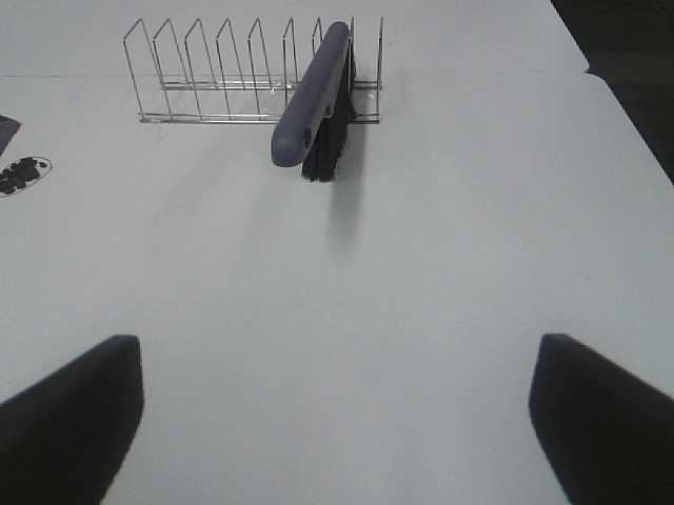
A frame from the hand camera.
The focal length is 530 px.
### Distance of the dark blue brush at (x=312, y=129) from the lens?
16.8 inches

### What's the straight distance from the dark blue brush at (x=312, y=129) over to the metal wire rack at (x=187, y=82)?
14.9 inches

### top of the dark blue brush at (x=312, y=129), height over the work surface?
5.5 inches

